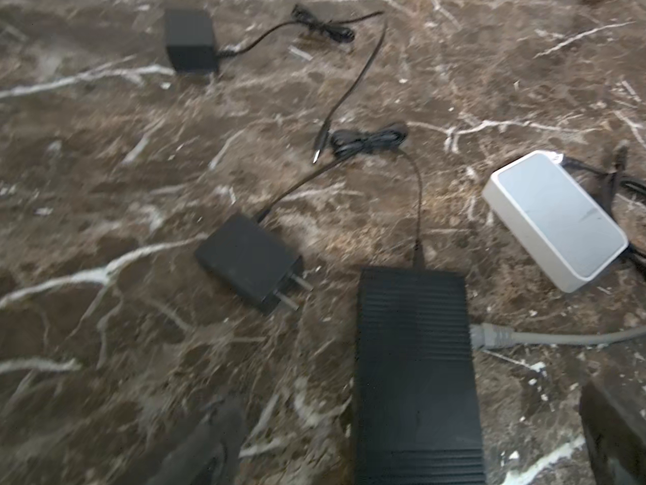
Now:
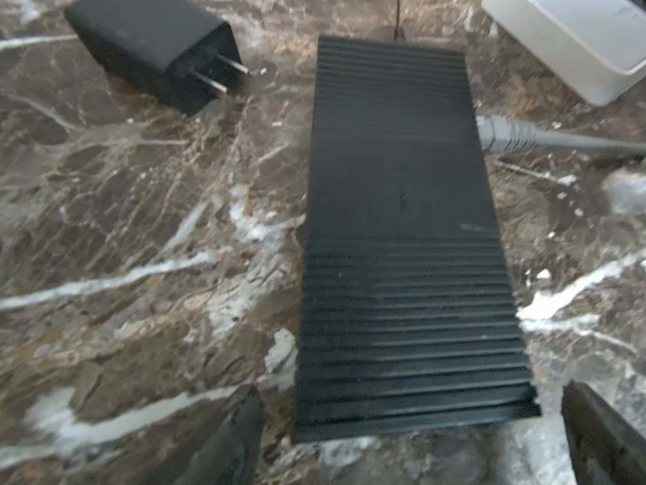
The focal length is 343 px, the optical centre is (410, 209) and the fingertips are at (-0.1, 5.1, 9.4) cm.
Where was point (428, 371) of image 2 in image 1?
out of view
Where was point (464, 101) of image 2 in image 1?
[462, 323]
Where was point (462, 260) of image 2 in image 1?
[455, 469]
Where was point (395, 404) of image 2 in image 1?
out of view
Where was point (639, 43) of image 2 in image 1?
[599, 248]
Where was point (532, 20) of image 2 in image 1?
[519, 224]
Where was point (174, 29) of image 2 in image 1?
[266, 266]
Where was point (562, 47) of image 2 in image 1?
[541, 249]
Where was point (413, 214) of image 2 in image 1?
[424, 429]
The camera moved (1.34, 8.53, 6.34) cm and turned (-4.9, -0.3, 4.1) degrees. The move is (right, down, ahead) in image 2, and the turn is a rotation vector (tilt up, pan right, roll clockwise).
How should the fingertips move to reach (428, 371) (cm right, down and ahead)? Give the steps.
Match in image 1: out of view, so can't triangulate
Estimated depth: about 9.3 cm
Right of the camera: about 0.5 cm
Down from the camera: about 4.1 cm
Offset = (right, down, depth) - fingertips = (0.5, 4.1, 9.3) - (-0.1, 5.1, 9.4) = (0.6, -1.0, -0.1) cm
Between the fingers? yes
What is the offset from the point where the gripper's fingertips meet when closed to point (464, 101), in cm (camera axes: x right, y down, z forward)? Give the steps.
Match in image 1: (462, 323)
Lens distortion: small, but non-square pixels can throw off triangulation
Estimated depth: about 14.4 cm
Right of the camera: about 2.3 cm
Down from the camera: about -4.2 cm
Offset = (right, down, depth) - fingertips = (2.3, -4.2, 14.4) - (-0.1, 5.1, 9.4) = (2.4, -9.3, 5.0) cm
Between the fingers? no
